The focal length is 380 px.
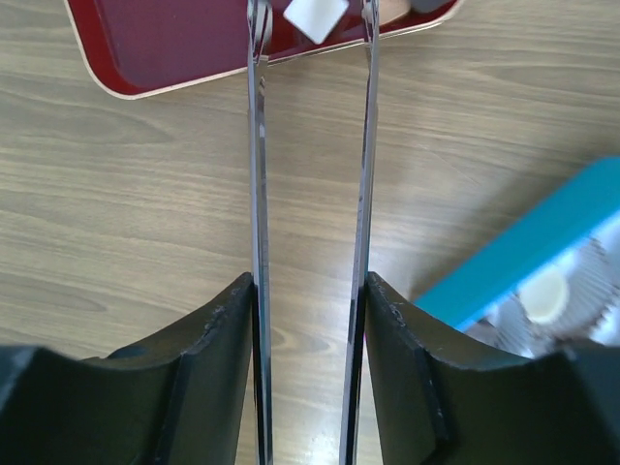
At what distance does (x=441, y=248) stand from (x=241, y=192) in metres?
0.147

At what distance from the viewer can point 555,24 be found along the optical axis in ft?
0.721

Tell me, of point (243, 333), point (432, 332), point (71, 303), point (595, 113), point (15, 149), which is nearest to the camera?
point (432, 332)

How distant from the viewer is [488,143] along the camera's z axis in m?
0.242

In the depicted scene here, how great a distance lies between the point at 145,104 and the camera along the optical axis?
0.261 metres

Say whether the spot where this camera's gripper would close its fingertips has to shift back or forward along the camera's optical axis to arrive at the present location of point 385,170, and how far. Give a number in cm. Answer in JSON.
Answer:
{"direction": "forward", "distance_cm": 10.6}

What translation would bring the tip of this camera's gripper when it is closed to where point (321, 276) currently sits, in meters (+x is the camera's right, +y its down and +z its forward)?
(0.008, 0.013, 0.133)

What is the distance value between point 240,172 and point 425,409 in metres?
0.224

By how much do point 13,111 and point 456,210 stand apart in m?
0.326

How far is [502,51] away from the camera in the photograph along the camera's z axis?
22.7cm

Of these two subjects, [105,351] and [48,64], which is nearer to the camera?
[48,64]

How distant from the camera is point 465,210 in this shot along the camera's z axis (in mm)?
256

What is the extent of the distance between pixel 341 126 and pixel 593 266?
7.17 inches

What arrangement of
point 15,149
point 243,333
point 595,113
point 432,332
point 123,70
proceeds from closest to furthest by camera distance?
1. point 432,332
2. point 243,333
3. point 595,113
4. point 123,70
5. point 15,149

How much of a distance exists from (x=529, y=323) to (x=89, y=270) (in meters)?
0.331

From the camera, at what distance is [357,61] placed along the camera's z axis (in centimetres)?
23.8

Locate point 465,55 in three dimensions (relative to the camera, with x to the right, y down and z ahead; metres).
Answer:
(0.093, -0.110, 0.230)

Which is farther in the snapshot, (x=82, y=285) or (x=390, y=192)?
(x=82, y=285)

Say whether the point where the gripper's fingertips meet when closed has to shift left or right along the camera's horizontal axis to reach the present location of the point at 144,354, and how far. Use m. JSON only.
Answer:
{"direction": "left", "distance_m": 0.031}

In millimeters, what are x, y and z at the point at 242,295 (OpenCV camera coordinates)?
(-23, 20, 122)

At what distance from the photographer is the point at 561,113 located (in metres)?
0.233

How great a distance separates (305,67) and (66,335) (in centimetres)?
30.0

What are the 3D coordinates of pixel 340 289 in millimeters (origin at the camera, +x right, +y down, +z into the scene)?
(20, 40, 284)

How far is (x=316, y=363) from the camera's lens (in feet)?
0.999

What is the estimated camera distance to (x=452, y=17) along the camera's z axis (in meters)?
0.225

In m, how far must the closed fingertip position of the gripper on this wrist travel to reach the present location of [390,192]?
0.131

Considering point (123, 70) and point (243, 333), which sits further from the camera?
point (123, 70)
